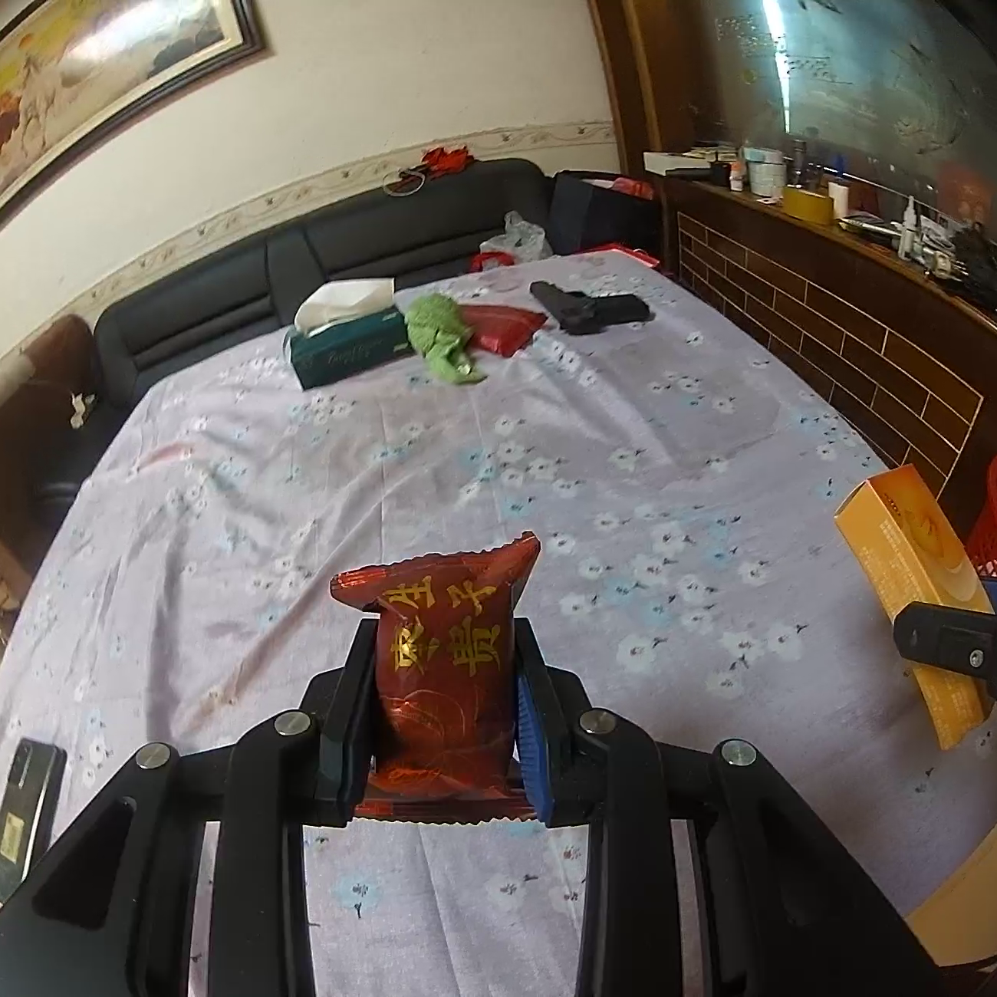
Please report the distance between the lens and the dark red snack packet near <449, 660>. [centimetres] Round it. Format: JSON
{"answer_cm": 9}

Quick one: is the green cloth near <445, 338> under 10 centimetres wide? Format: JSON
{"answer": true}

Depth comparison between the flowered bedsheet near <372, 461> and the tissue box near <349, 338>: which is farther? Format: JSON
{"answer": "tissue box"}

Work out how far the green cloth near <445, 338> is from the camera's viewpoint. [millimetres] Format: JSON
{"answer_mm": 483}

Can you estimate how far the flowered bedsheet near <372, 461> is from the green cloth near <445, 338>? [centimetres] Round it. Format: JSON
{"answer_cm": 17}

